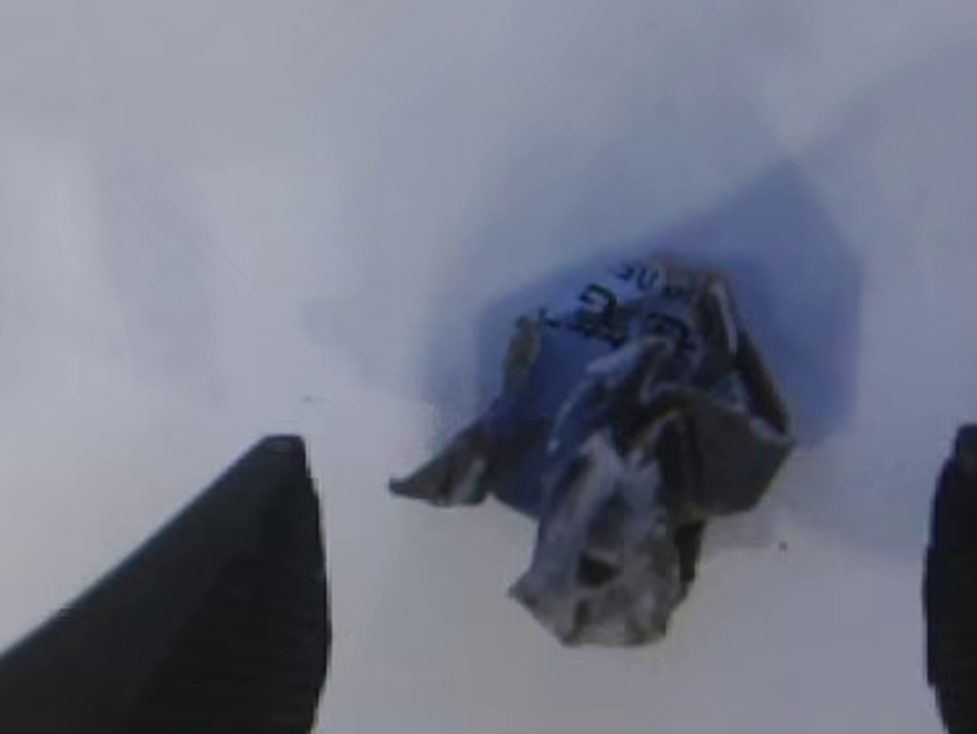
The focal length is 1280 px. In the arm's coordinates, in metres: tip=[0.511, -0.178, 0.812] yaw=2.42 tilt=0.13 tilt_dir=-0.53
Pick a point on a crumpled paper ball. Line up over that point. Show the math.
Crumpled paper ball: at (620, 445)
Going straight down, the gripper lands at: (617, 467)
Offset right in the picture: about 0.000 m
Offset up in the picture: about 0.006 m
Picture right, in the arm's axes = (cos(yaw), sin(yaw)) = (cos(2.42), sin(2.42)) = (-0.751, 0.661)
Picture up, in the arm's axes = (-sin(yaw), cos(yaw)) = (-0.661, -0.751)
Move = offset right * picture right + offset up * picture up = 0.000 * (-0.751, 0.661) + 0.006 * (-0.661, -0.751) = (-0.004, -0.005) m
Goal = tip + move = (0.511, -0.178) + (-0.004, -0.005) = (0.507, -0.183) m
Length of the move = sqrt((-0.004)^2 + (-0.005)^2) = 0.006 m
Lined up to begin with (within 0.02 m)? 0.006 < 0.02, so yes
